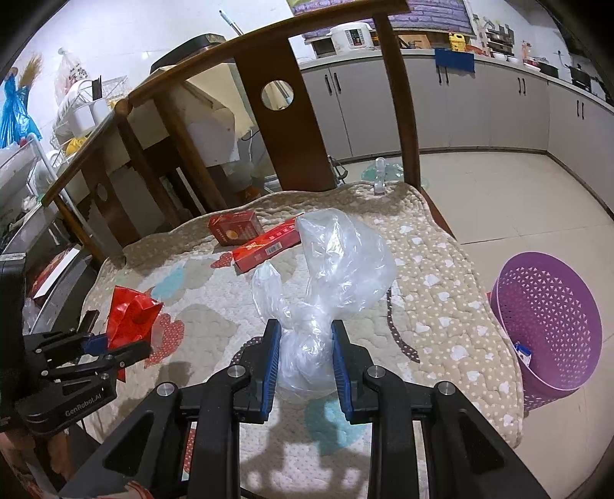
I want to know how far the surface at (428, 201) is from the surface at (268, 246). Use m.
Around 0.282 metres.
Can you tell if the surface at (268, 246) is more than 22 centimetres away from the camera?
Yes.
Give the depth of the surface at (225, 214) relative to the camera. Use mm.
Around 425 millimetres.
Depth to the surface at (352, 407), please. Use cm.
Around 6.2 centimetres.
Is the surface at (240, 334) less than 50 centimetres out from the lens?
Yes.
